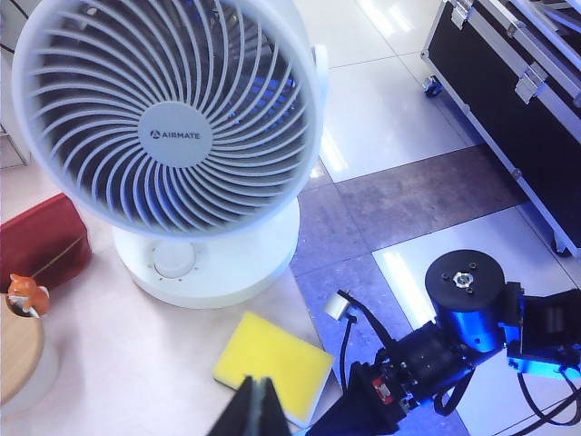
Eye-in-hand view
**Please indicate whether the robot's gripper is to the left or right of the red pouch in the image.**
right

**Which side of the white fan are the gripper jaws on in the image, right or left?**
right

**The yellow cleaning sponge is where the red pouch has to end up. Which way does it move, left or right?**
right

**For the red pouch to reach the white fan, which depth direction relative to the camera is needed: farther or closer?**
closer

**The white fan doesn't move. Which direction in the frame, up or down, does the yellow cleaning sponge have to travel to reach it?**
up

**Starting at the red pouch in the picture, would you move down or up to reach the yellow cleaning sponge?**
down

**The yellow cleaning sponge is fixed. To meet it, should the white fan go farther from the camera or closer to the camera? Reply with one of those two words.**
farther

